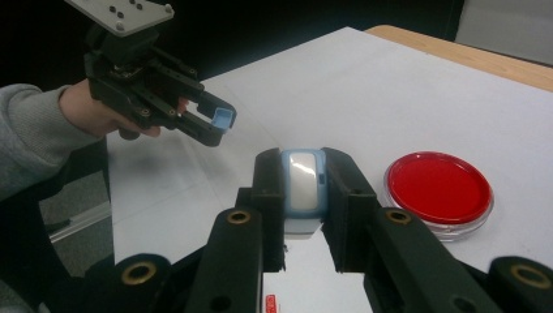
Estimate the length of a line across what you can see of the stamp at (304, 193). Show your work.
Physical size ≈ 3.0 cm
Edge pixels: (303, 148), (306, 234)
Size in pixels = √((306 - 303)² + (234 - 148)²) = 86 px
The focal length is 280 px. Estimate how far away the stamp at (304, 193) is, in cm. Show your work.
Depth = focal length × physical size / size in pixels = 280 × 3.0 / 86 = 9.8 cm
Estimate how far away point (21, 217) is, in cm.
34.0
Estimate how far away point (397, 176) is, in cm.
24.4
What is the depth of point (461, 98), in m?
0.349
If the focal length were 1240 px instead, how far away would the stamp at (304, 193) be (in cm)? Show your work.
Depth = focal length × physical size / size in pixels = 1240 × 3.0 / 86 = 43.3 cm
